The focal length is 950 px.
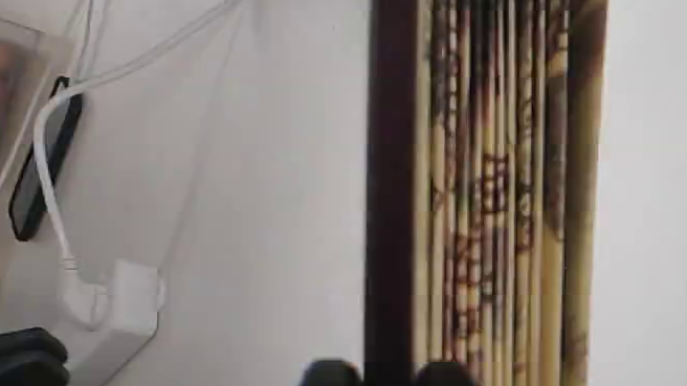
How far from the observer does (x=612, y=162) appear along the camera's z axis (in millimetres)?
336

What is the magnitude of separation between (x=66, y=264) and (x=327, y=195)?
0.824 feet

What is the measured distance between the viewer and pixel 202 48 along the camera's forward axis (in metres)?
0.702

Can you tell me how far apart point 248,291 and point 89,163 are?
1.229 feet

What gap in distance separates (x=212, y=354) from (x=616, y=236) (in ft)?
1.028

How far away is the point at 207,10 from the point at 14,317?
41.7 cm

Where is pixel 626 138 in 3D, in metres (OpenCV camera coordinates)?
(0.100, -0.019, 0.332)

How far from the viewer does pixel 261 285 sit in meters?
0.543

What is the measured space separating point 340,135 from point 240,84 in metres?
0.150

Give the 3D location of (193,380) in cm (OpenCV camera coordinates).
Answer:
(-9.2, 11.5, 58.8)

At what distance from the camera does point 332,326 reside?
46.8cm

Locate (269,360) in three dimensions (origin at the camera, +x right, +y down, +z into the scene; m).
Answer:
(-0.040, 0.090, 0.513)

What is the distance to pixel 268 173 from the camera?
56.8cm

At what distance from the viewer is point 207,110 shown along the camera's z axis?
66.8 centimetres

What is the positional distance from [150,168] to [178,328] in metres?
0.162

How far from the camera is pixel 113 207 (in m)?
0.789

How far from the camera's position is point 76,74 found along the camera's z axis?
97.2cm

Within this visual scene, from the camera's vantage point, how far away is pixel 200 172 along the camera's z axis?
654mm
